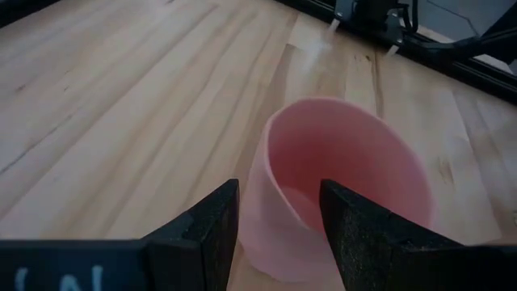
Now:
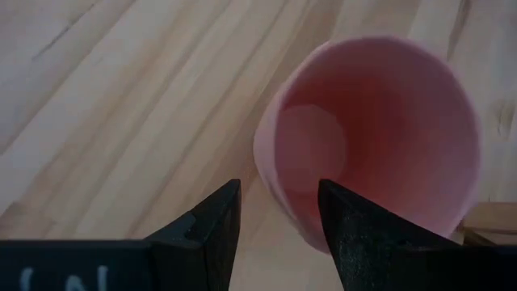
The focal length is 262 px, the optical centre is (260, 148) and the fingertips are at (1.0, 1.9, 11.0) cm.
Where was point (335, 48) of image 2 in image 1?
[291, 107]
